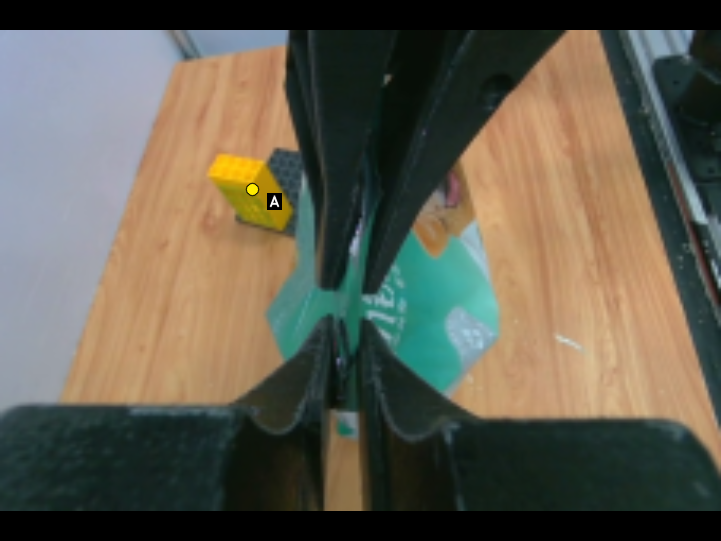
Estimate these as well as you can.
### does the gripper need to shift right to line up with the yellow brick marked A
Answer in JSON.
{"result": false}

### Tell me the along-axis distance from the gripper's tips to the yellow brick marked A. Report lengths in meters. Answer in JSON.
{"result_m": 0.304}

